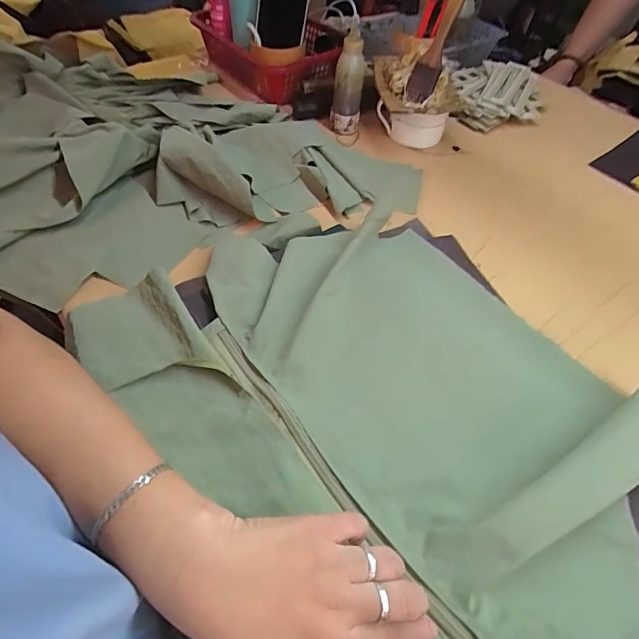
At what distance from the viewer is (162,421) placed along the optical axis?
32.2cm

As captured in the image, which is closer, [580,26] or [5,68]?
[5,68]

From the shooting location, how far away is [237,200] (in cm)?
47.3

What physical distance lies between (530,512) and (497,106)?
616 mm

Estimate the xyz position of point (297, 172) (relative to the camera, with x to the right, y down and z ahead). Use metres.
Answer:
(-0.030, -0.197, 0.539)

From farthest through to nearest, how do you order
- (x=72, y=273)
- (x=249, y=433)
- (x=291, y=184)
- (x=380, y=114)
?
(x=380, y=114) → (x=291, y=184) → (x=72, y=273) → (x=249, y=433)

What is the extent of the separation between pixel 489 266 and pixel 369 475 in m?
0.297

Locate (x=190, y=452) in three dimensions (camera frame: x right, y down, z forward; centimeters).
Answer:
(-9.9, 10.1, 31.0)

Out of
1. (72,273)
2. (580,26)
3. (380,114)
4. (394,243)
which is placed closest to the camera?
(72,273)

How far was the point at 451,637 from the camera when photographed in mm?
253

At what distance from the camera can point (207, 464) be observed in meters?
0.306

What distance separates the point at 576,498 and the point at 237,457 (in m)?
0.236

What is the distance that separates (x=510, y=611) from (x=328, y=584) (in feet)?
0.413

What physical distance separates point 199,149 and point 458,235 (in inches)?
12.79

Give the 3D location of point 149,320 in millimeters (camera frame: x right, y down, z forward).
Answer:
(-154, 1, 365)

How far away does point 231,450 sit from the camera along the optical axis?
30.8cm

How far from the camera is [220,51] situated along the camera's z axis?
688 mm

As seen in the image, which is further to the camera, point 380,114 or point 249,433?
point 380,114

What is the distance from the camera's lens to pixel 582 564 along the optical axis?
27.8cm

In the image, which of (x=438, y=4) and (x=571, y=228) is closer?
(x=571, y=228)

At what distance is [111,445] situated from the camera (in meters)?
0.246

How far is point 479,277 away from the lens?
1.532ft

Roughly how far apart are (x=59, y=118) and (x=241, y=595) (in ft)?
2.001
